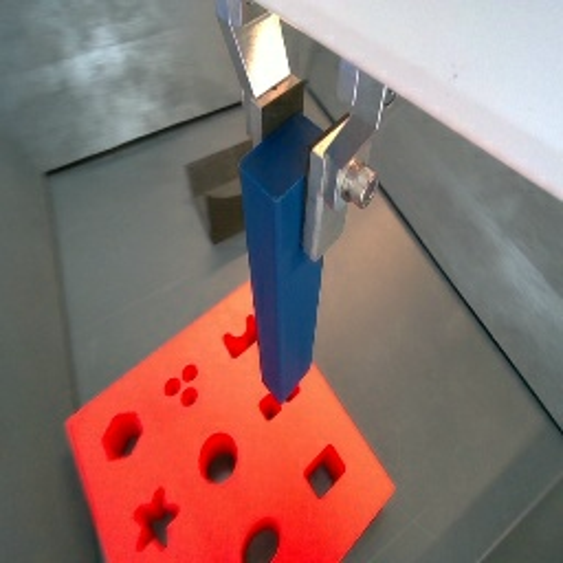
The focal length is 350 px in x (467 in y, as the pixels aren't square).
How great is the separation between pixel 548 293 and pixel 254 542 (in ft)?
1.337

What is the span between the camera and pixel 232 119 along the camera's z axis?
648 mm

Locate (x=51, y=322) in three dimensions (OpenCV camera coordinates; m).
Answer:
(-0.275, 0.035, 0.420)

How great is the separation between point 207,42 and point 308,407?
53.6 cm

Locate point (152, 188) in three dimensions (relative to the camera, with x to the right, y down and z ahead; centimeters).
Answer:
(-19.9, -11.7, 56.0)

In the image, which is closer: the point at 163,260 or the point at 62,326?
the point at 62,326

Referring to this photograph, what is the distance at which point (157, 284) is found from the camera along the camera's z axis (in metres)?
0.475

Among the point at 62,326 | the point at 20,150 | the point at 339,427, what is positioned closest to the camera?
the point at 339,427

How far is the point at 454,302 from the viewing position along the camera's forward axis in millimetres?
476

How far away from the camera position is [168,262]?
1.616 ft

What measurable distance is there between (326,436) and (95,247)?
0.384 metres

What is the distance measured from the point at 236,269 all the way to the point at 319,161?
38.6 centimetres

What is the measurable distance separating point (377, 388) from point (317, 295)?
267 mm

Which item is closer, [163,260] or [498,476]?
[498,476]

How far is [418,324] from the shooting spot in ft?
1.503

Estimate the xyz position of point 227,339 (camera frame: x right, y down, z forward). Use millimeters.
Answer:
(-53, 47, 390)

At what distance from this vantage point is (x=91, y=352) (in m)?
0.425

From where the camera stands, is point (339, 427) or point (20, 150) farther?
point (20, 150)

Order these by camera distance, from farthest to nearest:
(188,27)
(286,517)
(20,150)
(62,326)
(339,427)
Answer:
(188,27)
(20,150)
(62,326)
(339,427)
(286,517)

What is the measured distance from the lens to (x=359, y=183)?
0.110 metres

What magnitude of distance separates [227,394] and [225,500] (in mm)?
76

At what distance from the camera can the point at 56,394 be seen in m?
0.377

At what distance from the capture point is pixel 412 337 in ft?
1.471
